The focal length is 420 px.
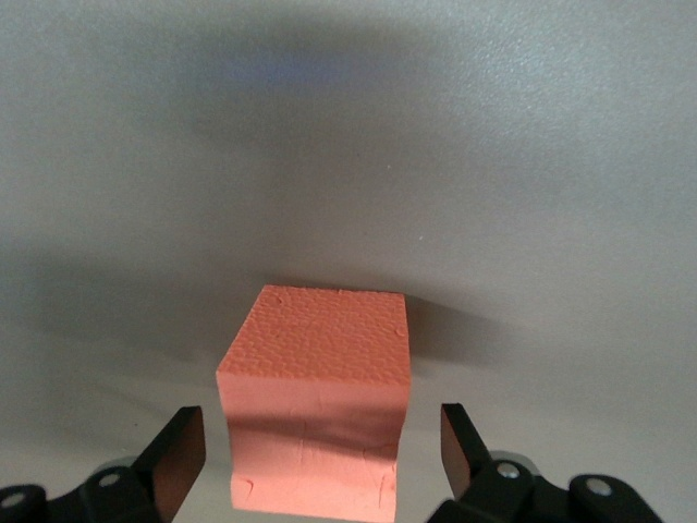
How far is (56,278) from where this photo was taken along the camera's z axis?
0.190 m

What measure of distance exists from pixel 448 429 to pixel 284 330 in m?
0.066

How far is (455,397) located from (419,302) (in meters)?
0.054

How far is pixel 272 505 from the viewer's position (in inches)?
5.95

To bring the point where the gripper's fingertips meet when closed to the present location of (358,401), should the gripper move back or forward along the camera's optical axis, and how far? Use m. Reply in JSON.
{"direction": "back", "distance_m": 0.034}

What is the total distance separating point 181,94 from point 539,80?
12.6 cm

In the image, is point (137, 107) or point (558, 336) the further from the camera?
point (558, 336)

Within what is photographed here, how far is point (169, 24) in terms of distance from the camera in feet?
0.471

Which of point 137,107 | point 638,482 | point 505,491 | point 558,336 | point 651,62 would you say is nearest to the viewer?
point 505,491

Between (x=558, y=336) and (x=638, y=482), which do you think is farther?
(x=638, y=482)

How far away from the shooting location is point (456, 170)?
0.509 ft

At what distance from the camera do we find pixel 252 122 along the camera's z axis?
155 millimetres

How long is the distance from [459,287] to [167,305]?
13.0cm

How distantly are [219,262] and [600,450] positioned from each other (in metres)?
0.201

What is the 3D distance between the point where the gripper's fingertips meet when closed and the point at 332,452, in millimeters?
25

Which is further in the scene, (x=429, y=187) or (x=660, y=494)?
(x=660, y=494)

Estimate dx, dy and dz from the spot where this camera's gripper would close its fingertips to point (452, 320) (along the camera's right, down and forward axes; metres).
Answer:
(0.054, -0.035, 0.018)

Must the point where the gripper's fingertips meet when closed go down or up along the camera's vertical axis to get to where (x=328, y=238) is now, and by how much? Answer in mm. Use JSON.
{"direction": "up", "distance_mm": 70}

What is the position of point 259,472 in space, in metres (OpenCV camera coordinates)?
(-0.032, 0.073, 0.146)

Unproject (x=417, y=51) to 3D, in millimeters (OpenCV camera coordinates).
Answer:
(22, -71, 140)

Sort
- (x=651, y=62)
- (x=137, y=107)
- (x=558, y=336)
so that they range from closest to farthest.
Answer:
1. (x=651, y=62)
2. (x=137, y=107)
3. (x=558, y=336)

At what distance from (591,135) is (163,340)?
0.652 feet

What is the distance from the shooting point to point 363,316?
161 mm

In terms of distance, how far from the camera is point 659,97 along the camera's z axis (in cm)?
13.9

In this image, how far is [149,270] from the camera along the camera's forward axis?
0.184 m

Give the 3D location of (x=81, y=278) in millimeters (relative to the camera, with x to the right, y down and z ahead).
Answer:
(-122, 7, 189)

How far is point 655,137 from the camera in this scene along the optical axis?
0.474ft
